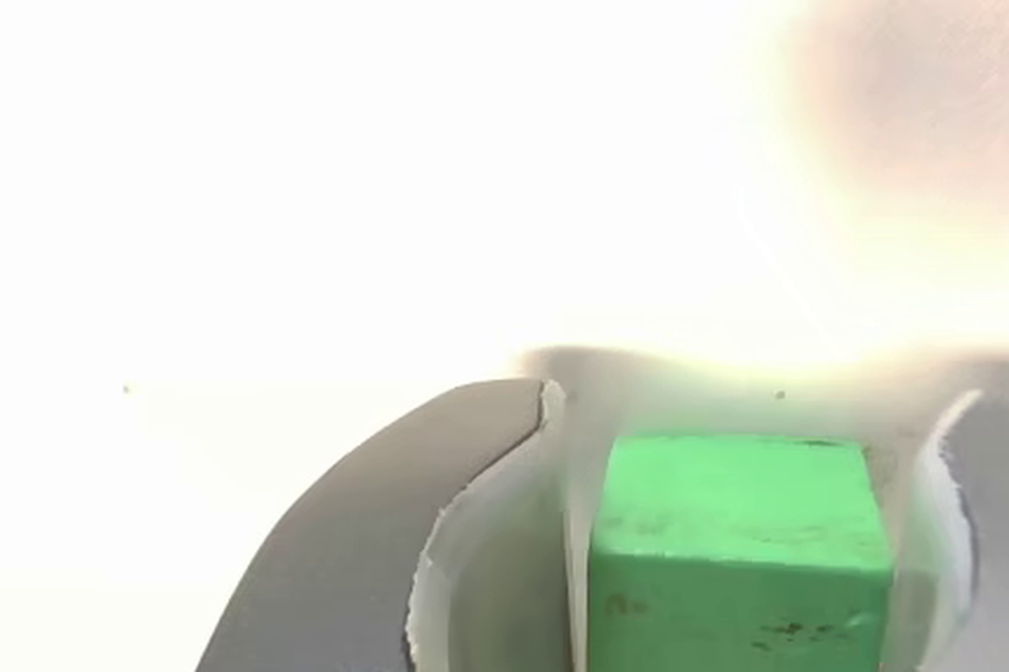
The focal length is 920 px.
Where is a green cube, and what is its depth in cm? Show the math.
Location: (739, 545)
Edge pixels: (590, 594), (887, 594)
Span in the image = 887 - 590 = 297 px
Actual span ≈ 3.9 cm
Distance from the camera = focal length × actual span / span in the image = 920 × 3.9 / 297 = 12.1 cm
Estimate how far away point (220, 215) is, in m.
0.152
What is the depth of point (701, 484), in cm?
13.9
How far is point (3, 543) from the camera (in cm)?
19.5
